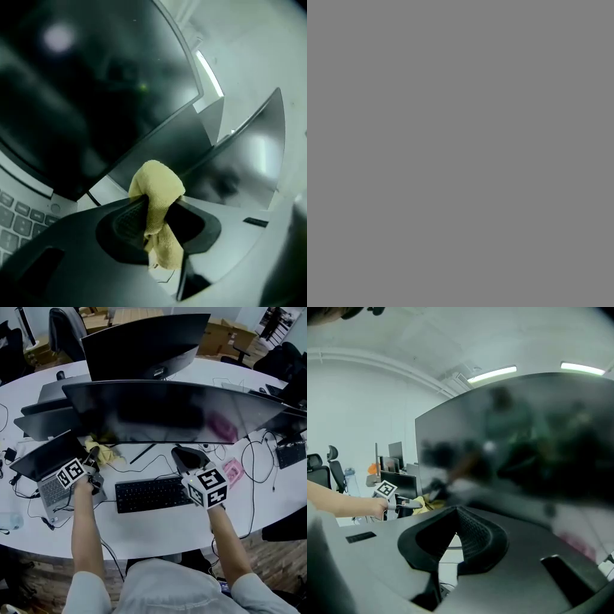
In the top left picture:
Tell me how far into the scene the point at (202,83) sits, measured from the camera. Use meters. 2.14
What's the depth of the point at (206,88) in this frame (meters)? 2.19
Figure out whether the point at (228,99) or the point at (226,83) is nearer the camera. point at (226,83)
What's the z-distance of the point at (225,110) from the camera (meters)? 2.48
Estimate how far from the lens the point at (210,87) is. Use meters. 2.18
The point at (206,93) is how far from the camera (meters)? 2.27
